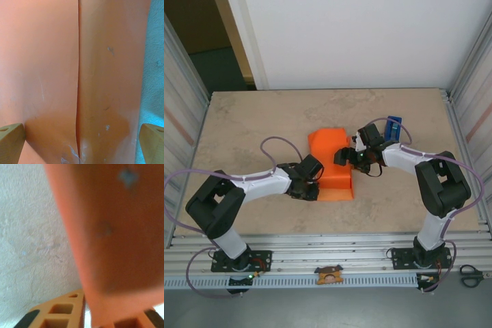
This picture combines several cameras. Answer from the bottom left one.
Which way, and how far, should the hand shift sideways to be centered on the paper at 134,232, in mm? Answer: 29 mm to the right
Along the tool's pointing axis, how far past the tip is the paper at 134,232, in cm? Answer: 1.3 cm
